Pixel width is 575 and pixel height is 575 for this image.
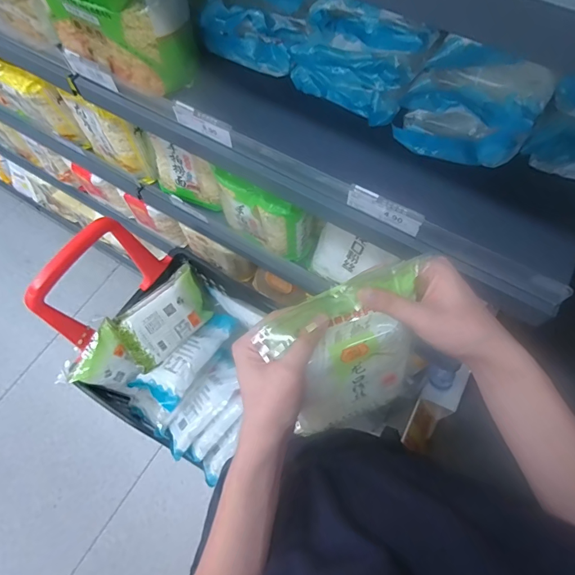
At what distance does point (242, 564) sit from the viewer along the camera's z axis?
335 millimetres

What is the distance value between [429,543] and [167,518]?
55.15 inches

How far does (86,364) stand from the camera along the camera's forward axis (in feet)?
2.84

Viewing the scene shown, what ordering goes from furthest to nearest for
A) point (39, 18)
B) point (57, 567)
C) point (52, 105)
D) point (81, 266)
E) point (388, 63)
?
1. point (81, 266)
2. point (57, 567)
3. point (52, 105)
4. point (39, 18)
5. point (388, 63)

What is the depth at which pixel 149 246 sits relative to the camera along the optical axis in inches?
51.88

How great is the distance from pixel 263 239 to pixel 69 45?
0.45m

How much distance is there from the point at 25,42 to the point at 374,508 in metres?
0.85

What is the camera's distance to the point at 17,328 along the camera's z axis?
1601mm

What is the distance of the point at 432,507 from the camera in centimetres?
33.2

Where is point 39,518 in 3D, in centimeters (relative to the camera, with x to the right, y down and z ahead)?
(-86.8, 80.9, 139.2)

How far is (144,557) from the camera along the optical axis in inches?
53.84

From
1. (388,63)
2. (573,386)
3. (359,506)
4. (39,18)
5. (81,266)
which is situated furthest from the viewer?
(81,266)

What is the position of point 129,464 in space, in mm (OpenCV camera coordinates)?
(-580, 650, 1460)

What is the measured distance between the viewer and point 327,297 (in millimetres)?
360

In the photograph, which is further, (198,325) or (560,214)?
(198,325)

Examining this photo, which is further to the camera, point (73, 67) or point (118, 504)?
point (118, 504)

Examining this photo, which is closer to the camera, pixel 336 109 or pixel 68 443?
pixel 336 109

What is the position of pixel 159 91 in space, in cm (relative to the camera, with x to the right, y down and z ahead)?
(-19.9, -30.5, 61.8)

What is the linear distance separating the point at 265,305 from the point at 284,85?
621 mm

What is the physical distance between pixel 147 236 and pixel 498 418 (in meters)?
1.20

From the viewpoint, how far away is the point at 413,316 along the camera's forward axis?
0.34 m

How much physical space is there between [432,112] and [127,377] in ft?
2.78

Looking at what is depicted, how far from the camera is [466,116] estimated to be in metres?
0.55
